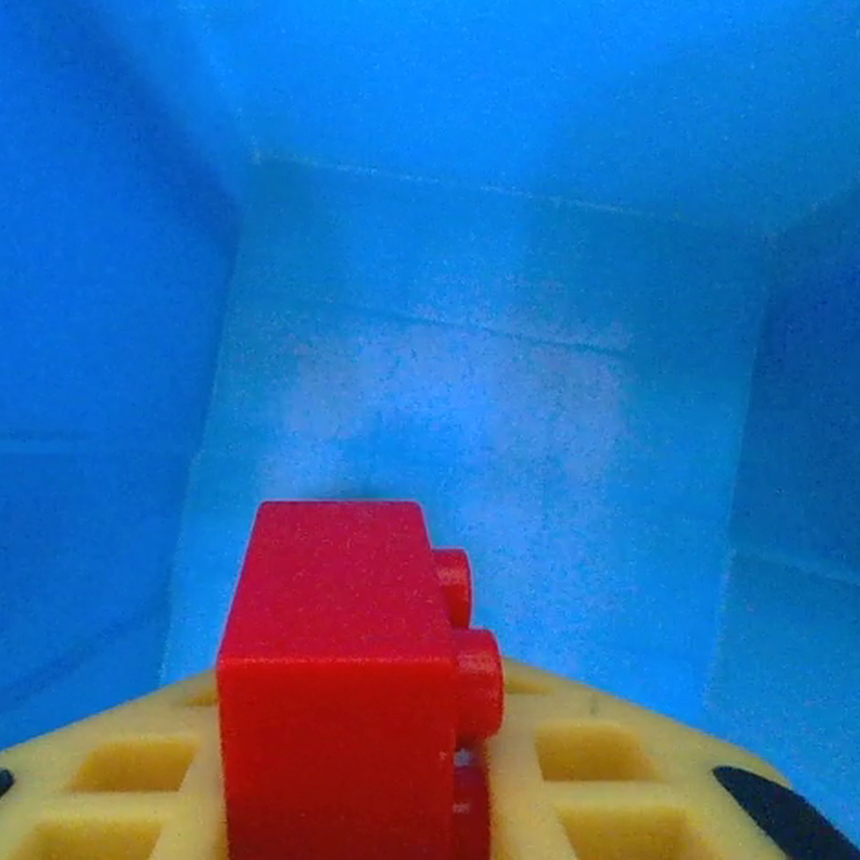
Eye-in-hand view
fingertips to the red plastic brick at x=343, y=688, full move in tool frame pls
No need to be exact.
left 0 inches, then up 1 inch, then back 1 inch

